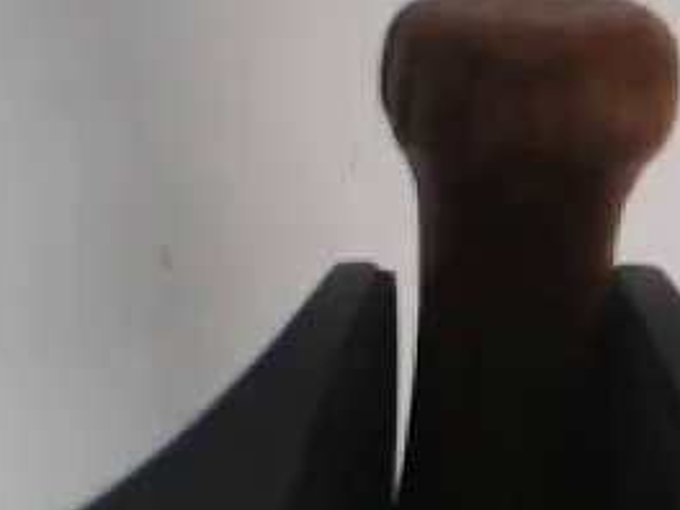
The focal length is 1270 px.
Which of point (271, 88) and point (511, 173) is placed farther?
point (271, 88)

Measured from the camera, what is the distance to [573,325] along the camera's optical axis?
0.104 m

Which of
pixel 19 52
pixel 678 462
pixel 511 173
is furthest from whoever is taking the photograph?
pixel 19 52

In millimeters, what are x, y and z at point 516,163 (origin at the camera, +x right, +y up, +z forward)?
(14, 7, 102)

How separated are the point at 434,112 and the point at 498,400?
2.3cm

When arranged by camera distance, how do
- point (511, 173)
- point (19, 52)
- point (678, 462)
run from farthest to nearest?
point (19, 52)
point (511, 173)
point (678, 462)

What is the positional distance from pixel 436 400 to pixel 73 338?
0.125 metres

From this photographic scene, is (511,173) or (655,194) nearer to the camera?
(511,173)

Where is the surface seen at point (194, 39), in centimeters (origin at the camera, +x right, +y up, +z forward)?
(-2.4, 3.5, 20.7)

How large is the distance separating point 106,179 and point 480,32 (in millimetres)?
116

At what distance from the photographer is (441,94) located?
0.102 metres

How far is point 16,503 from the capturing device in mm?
208

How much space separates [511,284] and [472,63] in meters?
0.020

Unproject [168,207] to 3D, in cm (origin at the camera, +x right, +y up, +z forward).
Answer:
(-2.7, 0.8, 20.8)

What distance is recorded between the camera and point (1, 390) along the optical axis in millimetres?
207

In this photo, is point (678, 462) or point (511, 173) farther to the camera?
point (511, 173)

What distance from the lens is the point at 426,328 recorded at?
4.12 inches

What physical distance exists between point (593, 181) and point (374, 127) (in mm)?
111

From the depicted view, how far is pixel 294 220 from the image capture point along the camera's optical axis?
211mm

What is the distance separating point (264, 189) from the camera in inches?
8.28

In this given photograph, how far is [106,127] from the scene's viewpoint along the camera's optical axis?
0.206 metres

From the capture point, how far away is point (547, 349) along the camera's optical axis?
102 mm

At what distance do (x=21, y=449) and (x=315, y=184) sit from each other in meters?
0.060
